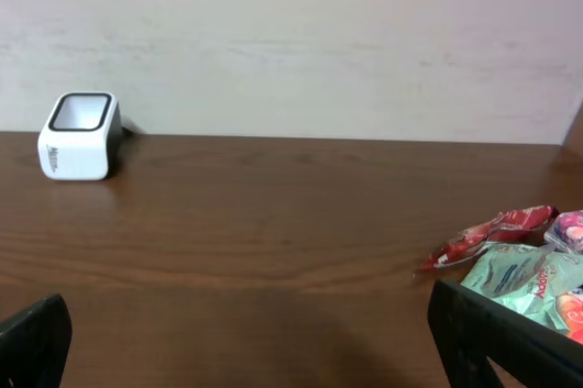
Should the TCP slide left or right to align with the green packet?
right

Question for the scene: gripper goes 38 cm ahead in its facing direction — is the green packet still beyond it?
No.

